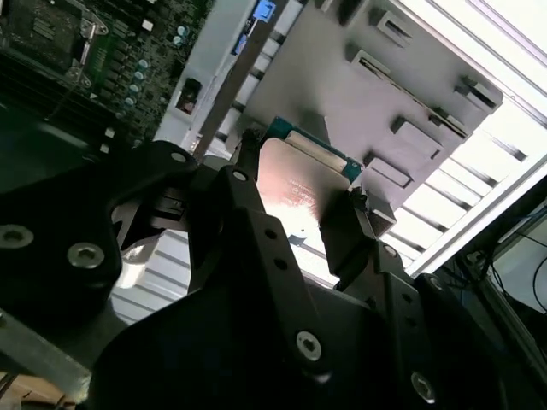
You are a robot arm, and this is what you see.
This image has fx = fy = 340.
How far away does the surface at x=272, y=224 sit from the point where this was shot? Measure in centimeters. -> approx. 9.1 cm
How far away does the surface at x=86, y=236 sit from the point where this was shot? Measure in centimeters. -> approx. 6.8 cm
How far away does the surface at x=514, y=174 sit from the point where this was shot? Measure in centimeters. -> approx. 39.1 cm
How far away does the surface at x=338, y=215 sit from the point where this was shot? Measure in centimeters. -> approx. 14.7 cm
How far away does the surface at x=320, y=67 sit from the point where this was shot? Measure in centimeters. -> approx. 33.3 cm
